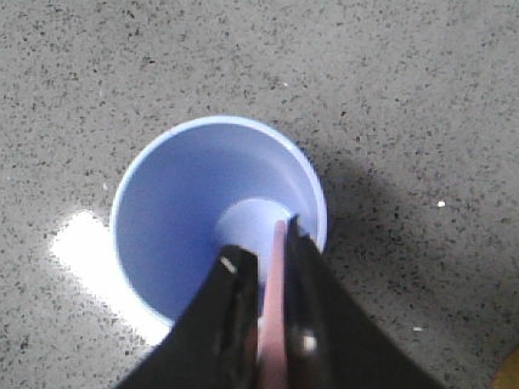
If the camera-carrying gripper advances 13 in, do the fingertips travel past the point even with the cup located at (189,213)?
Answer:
yes
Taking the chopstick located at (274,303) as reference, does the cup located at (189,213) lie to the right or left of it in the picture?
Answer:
left
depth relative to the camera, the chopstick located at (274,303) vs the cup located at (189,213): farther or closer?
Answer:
closer
